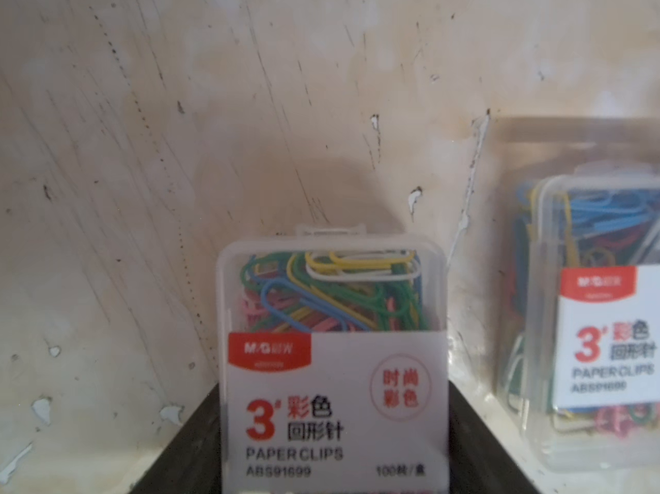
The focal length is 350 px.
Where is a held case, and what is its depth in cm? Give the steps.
Location: (334, 380)
Opposite edges: (219, 380), (447, 377)
Size in pixels = √((447 − 219)² + (380 − 377)²) = 228 px
Physical size ≈ 4.7 cm
Distance from the camera = focal length × physical size / size in pixels = 350 × 4.7 / 228 = 7.2 cm
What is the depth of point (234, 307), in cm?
7.5
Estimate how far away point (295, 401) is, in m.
0.071
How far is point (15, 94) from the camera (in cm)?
8.7
